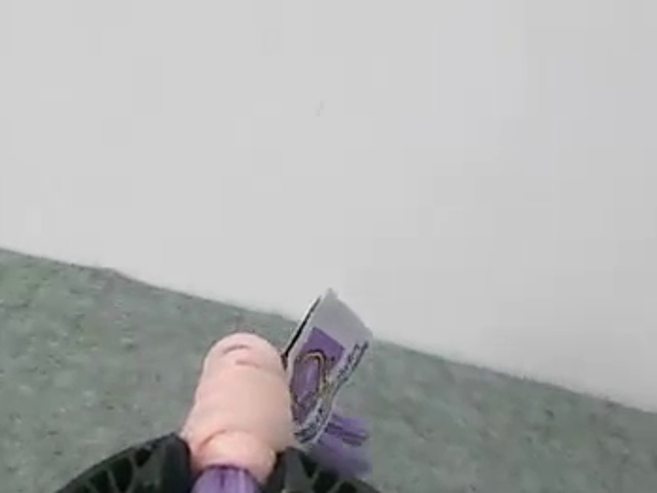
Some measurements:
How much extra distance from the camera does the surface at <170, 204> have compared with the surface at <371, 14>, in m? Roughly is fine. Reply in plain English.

Depth difference is 0.08 metres.

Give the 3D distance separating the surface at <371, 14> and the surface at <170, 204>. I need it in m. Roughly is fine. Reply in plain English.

About 0.14 metres apart.

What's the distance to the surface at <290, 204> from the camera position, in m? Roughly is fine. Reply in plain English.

Its depth is about 0.39 metres.

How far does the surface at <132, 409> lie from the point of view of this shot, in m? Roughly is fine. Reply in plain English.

That's 0.38 metres.

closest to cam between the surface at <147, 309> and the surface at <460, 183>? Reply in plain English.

Going with the surface at <460, 183>.

